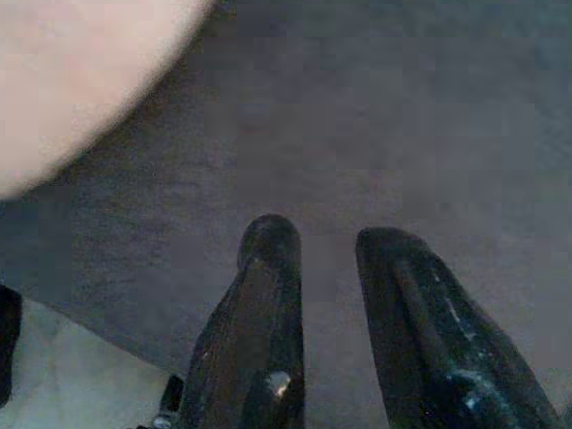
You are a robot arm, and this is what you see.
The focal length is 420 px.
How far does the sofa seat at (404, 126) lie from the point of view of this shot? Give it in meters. 0.213 m
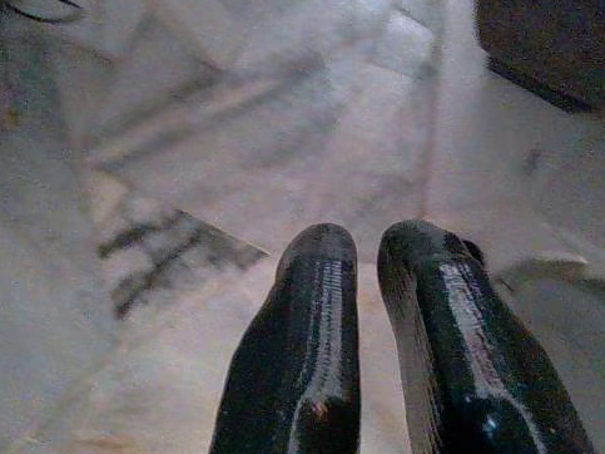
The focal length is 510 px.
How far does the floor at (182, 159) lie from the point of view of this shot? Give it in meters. 0.687 m
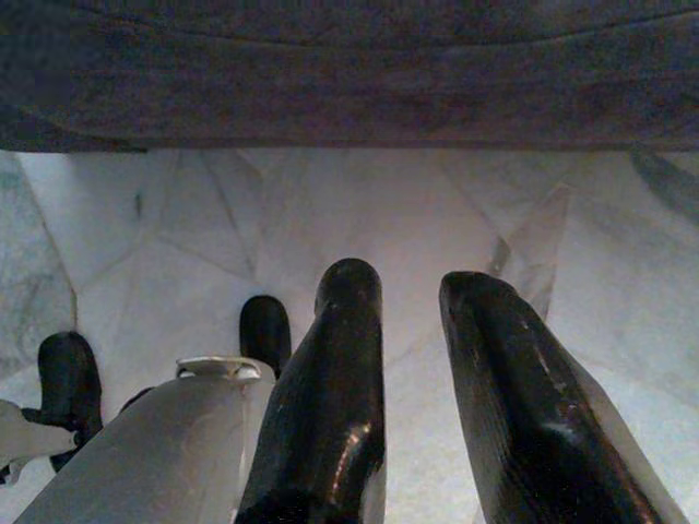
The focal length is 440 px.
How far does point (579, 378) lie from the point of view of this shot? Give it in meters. 0.063 m
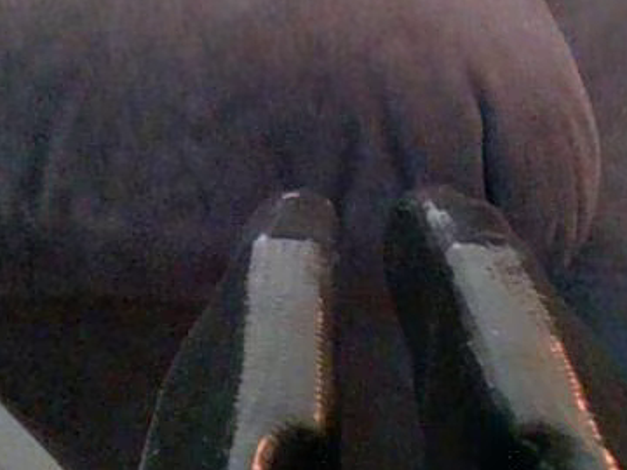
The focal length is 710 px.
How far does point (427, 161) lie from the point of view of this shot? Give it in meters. 0.180 m
